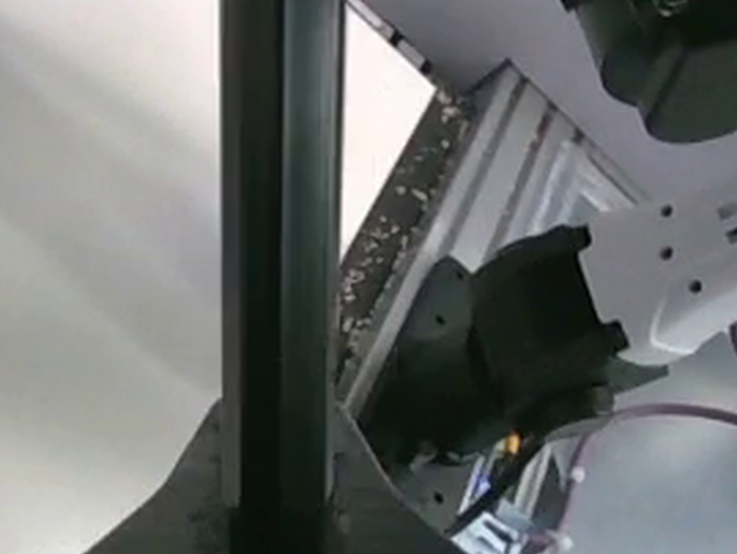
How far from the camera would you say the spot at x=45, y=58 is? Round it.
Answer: 0.54 meters
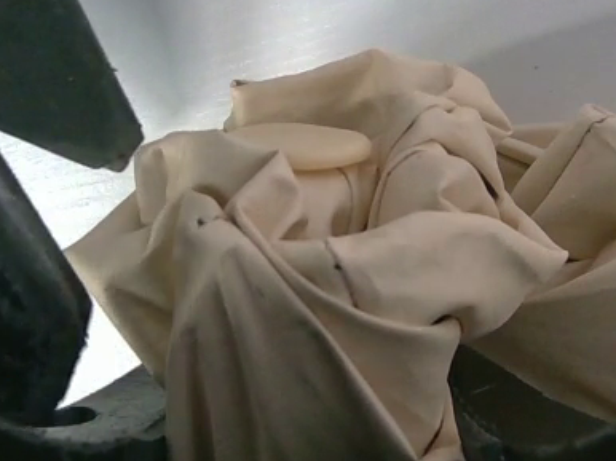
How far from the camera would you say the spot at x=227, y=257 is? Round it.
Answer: 0.07 meters
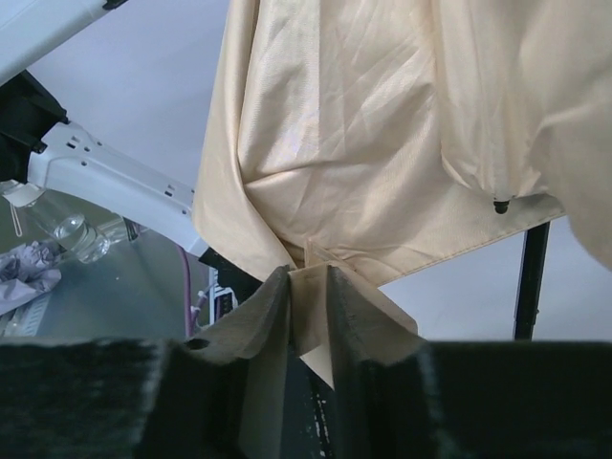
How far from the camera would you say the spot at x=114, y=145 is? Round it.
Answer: 0.70 meters
